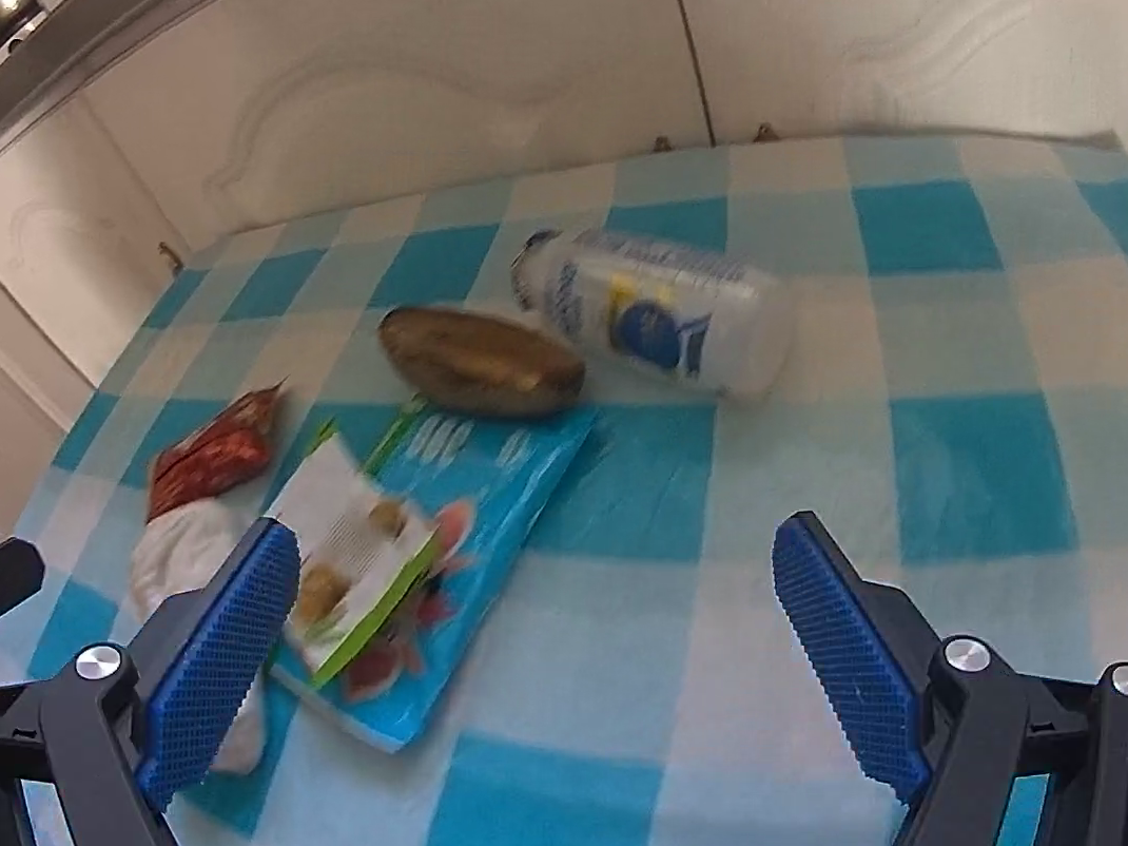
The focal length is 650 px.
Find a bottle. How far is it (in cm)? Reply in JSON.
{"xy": [698, 319], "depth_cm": 18.2}
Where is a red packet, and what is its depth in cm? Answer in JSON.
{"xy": [224, 452], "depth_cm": 23.7}
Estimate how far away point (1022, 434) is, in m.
0.156
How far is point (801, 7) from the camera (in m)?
0.243
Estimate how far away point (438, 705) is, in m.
0.160
